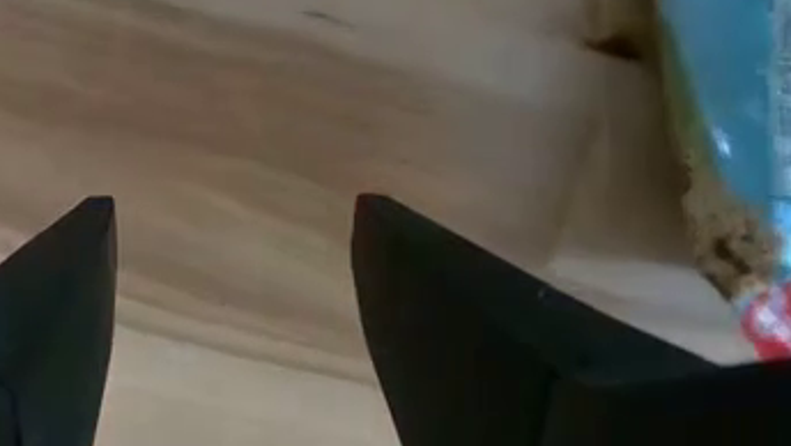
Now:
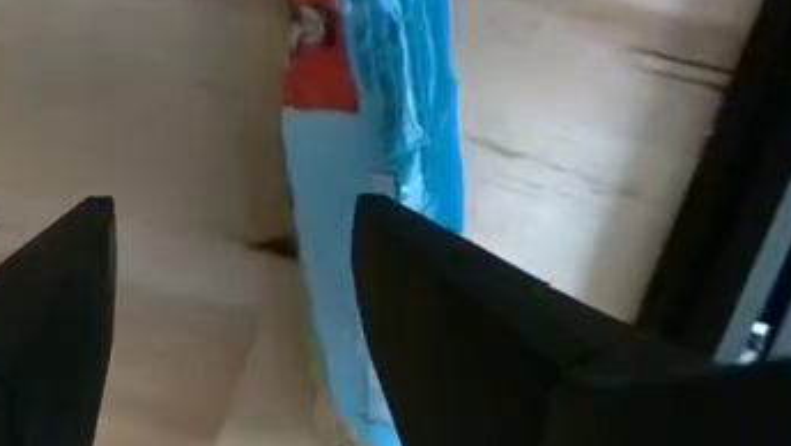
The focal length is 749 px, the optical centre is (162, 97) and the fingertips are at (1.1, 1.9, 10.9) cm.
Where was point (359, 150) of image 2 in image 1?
out of view
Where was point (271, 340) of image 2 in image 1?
[609, 150]
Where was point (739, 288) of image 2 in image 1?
out of view
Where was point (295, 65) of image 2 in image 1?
out of view
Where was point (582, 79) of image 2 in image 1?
out of view
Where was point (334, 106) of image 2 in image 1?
out of view
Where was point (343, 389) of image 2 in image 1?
[737, 171]
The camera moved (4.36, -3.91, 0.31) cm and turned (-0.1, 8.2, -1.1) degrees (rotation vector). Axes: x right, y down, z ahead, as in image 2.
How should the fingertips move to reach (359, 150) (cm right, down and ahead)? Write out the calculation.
Match in image 1: out of view, so can't triangulate
Depth ~ 12.7 cm
Right of the camera = (x - centre x) * depth / focal length = (359 - 162) * 12.7 / 749 = 3.3 cm
Down from the camera = (y - centre y) * depth / focal length = (150 - 97) * 12.7 / 749 = 0.9 cm
From the fingertips = (right, down, depth) - fingertips = (3.3, 0.9, 12.7) - (1.1, 1.9, 10.9) = (2.2, -1.0, 1.8) cm
Between the fingers? no
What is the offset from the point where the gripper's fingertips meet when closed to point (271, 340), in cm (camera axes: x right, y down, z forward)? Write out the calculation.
Match in image 1: (609, 150)
Lens distortion: small
Corrected for the turn = (609, 150) rotated by (0.1, -8.2, 1.1) degrees = (473, 152)
Disparity in x = 473 - 271 = 202 px
Pixels from centre = 473 - 162 = 311 px
Depth = (focal length * move right - pixels from centre * move ahead) / disparity = (749 * 4.36 - 311 * 0.31) / 202 = (3265.64 - 96.41) / 202 = 3169.23 / 202 = 15.7 cm
Right of the camera = (x - centre x) * depth / focal length = (271 - 162) * 15.7 / 749 = 2.3 cm
Down from the camera = (y - centre y) * depth / focal length = (340 - 97) * 15.7 / 749 = 5.1 cm
From the fingertips = (right, down, depth) - fingertips = (2.3, 5.1, 15.7) - (1.1, 1.9, 10.9) = (1.2, 3.2, 4.8) cm
Between the fingers? no
